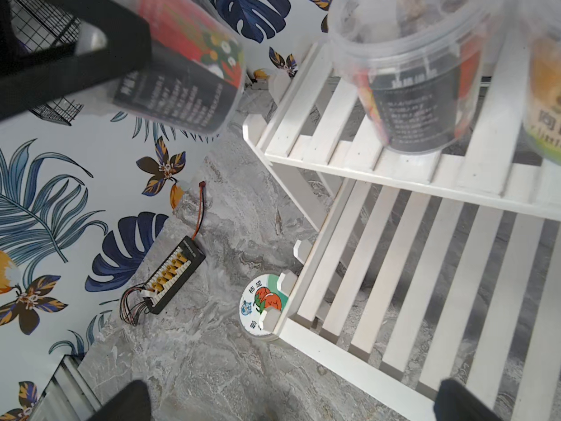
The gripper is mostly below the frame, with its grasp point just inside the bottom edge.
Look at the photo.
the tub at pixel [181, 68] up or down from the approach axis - Up.
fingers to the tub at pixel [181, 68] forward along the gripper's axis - 8.9 cm.
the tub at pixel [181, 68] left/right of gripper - Left.
